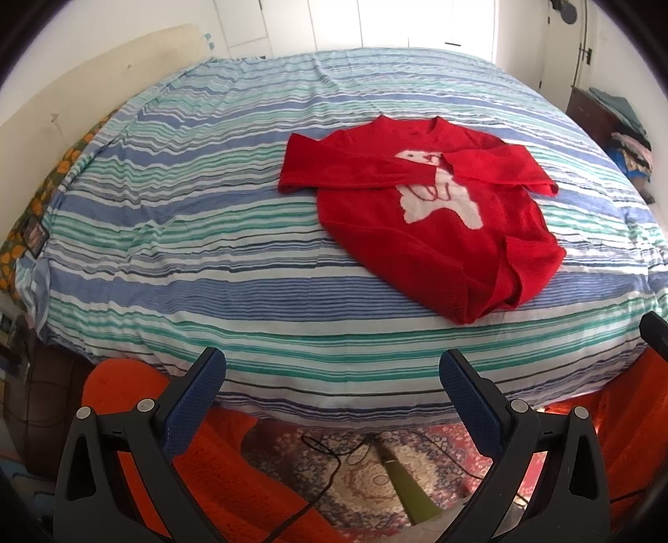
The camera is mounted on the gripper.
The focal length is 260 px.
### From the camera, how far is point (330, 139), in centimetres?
44.4 cm

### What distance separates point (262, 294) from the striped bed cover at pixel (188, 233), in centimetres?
19.3 cm

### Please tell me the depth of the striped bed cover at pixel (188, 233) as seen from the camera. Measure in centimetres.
35.8 cm

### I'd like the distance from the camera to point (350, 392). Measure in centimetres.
21.2 cm

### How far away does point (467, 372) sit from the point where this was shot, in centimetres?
8.6 cm

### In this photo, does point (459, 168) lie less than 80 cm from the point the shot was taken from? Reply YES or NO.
YES

